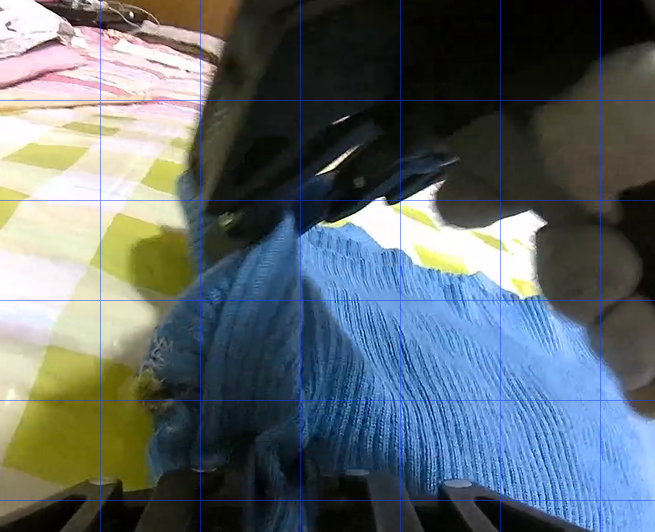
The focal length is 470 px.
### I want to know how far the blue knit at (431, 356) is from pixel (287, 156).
13.3 cm

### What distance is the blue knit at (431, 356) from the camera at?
21.3 cm

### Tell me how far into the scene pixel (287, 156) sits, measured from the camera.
11.4 cm

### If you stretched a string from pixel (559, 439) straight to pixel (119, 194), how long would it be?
28.0 cm

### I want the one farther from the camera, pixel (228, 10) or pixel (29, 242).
pixel (228, 10)

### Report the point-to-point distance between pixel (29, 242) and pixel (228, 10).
207.3 cm

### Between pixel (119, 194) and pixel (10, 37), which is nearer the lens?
pixel (119, 194)

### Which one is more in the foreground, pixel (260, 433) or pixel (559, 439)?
pixel (260, 433)

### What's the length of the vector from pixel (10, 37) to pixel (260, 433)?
66.1 cm

